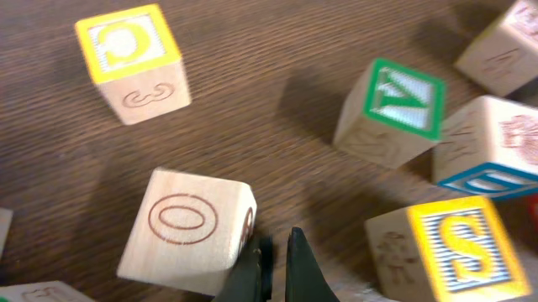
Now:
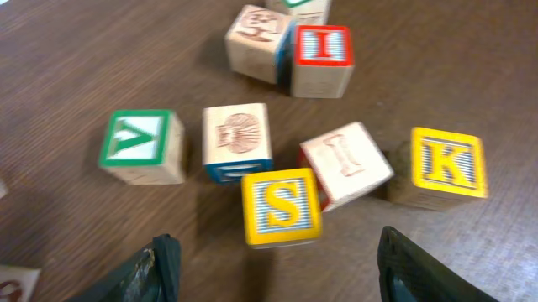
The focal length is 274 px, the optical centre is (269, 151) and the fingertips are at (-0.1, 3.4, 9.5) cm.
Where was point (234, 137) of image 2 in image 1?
[523, 143]
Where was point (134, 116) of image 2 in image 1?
[401, 72]
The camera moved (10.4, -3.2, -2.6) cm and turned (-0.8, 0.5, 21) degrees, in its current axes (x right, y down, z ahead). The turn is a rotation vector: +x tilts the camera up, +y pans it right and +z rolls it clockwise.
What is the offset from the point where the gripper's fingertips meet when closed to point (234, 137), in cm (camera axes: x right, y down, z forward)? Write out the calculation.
Match in image 1: (523, 143)
Lens distortion: small
Corrected for the turn = (523, 143) rotated by (0.8, -0.5, -21) degrees = (499, 50)
Disparity in x = 499 − 234 = 265 px
Pixels from centre = 499 − 269 = 230 px
Depth = (focal length × move right − pixels from centre × move ahead) / disparity = (274 × 10.4 − 230 × (-2.6)) / 265 = (2849.6 − (-598)) / 265 = 3447.6 / 265 = 13.0 cm
Right of the camera = (x − centre x) × depth / focal length = (234 − 269) × 13.0 / 274 = -1.7 cm
Down from the camera = (y − centre y) × depth / focal length = (137 − 151) × 13.0 / 274 = -0.7 cm
From the fingertips = (right, down, depth) − fingertips = (-1.7, -0.7, 13.0) − (-0.1, 3.4, 9.5) = (-1.6, -4.1, 3.5) cm
Would the fingertips close on that exact spot? no
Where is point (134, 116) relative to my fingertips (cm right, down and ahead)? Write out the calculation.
Match in image 1: (401, 72)
Lens distortion: small
Corrected for the turn = (401, 72) rotated by (0.8, -0.5, -21) degrees = (361, 26)
Disparity in x = 361 − 134 = 227 px
Pixels from centre = 361 − 269 = 92 px
Depth = (focal length × move right − pixels from centre × move ahead) / disparity = (274 × 10.4 − 92 × (-2.6)) / 227 = (2849.6 − (-239.2)) / 227 = 3088.8 / 227 = 13.6 cm
Right of the camera = (x − centre x) × depth / focal length = (134 − 269) × 13.6 / 274 = -6.7 cm
Down from the camera = (y − centre y) × depth / focal length = (116 − 151) × 13.6 / 274 = -1.7 cm
From the fingertips = (right, down, depth) − fingertips = (-6.7, -1.7, 13.6) − (-0.1, 3.4, 9.5) = (-6.6, -5.1, 4.1) cm
Would the fingertips close on that exact spot? no
